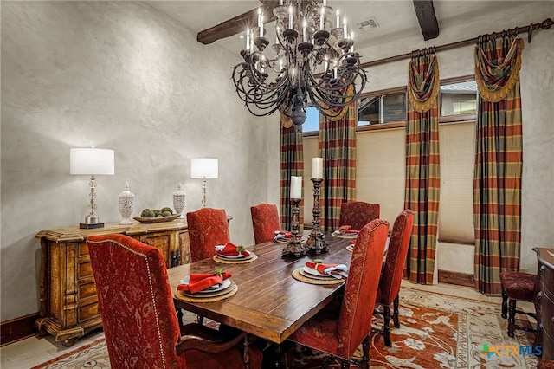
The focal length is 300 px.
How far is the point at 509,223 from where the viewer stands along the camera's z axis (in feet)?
10.5

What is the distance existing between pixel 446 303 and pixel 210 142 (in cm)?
340

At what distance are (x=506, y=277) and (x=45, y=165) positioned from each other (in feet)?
13.3

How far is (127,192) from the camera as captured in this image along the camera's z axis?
9.28 ft

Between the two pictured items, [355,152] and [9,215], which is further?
[355,152]

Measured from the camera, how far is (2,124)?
2.29 m

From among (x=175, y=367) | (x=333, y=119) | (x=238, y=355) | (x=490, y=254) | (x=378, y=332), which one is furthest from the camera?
(x=333, y=119)

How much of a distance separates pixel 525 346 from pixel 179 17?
15.2 feet

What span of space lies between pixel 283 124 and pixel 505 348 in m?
3.71

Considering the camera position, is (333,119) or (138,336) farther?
(333,119)

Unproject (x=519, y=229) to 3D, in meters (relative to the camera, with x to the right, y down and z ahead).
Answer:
(2.59, 0.49, 3.17)

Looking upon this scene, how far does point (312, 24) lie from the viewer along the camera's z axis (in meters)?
2.28

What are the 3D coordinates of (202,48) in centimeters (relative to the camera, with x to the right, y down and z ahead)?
(-101, -183, 399)

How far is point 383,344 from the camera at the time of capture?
224cm

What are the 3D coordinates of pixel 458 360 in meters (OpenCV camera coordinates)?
(1.25, 1.21, 2.05)

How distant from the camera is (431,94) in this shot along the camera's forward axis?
356 centimetres

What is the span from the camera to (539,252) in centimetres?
223

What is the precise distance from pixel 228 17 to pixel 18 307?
353 centimetres

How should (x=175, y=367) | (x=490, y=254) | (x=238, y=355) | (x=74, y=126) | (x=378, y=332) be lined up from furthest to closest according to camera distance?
1. (x=490, y=254)
2. (x=74, y=126)
3. (x=378, y=332)
4. (x=238, y=355)
5. (x=175, y=367)

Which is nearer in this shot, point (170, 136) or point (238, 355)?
point (238, 355)

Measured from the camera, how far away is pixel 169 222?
3.08m

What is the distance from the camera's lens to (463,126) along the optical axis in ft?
11.7

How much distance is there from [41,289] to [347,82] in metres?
2.94
